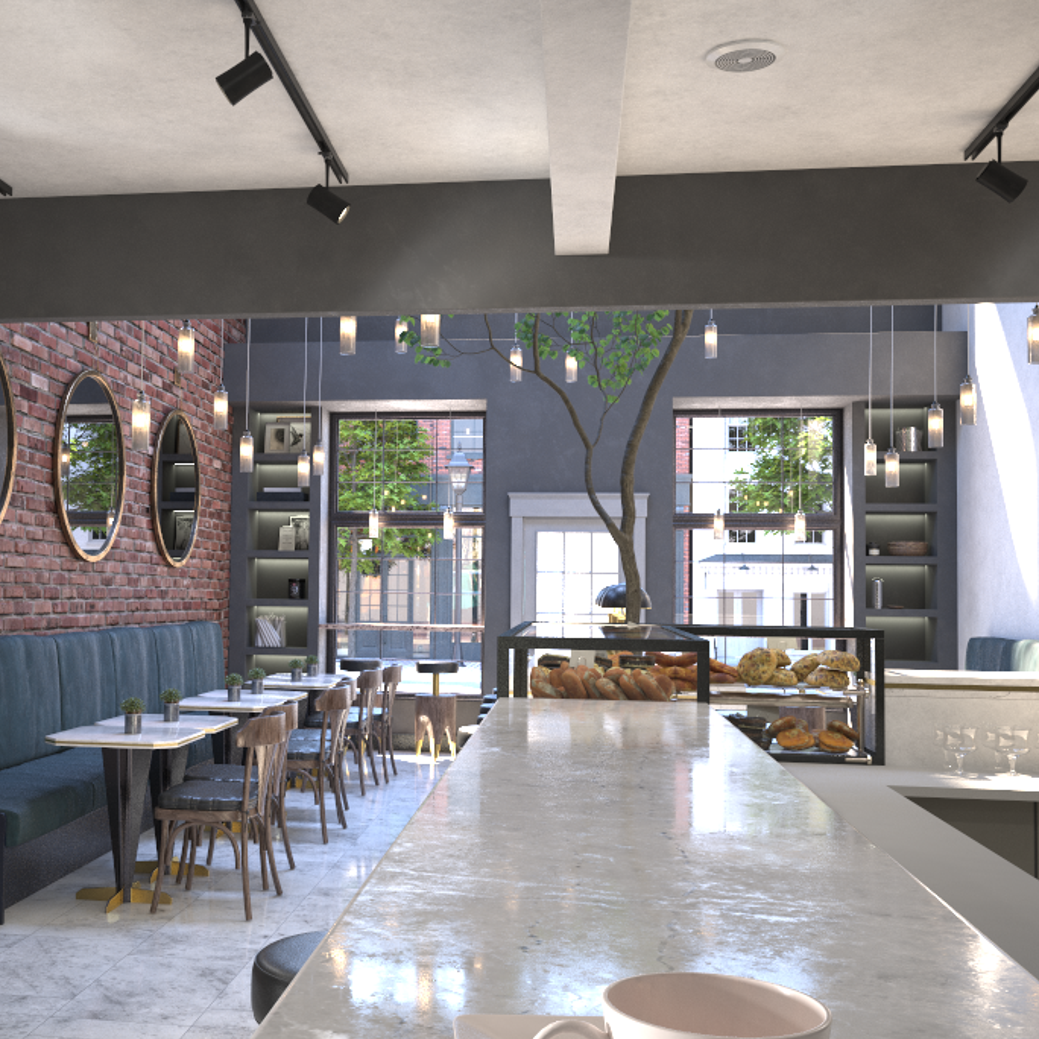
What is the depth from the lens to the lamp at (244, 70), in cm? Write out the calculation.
Edges: (252, 16), (220, 88)
Physical span across the view ≈ 21.3 cm
Span in the image = sqrt((252 - 220)^2 + (88 - 16)^2) = 79 px
Focal length ≈ 1350 px
Distance = focal length * physical span / span in the image = 1350 * 21.3 / 79 = 364.0 cm
